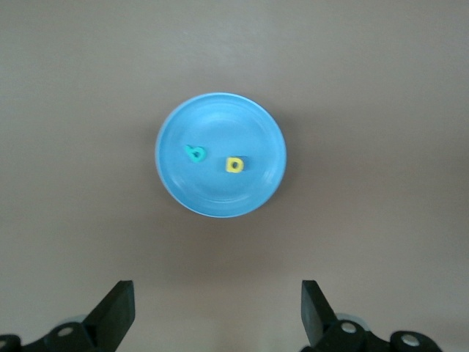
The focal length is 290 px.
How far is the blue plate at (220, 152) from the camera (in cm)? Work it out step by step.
Physical size ≈ 19.9 cm
Edge pixels: (155, 155), (286, 155)
Size in pixels = 286 - 155 = 131 px
Depth = focal length * physical size / size in pixels = 290 * 19.9 / 131 = 44.1 cm
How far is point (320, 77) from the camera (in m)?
0.424
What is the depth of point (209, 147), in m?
0.450
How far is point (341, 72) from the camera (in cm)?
42.3
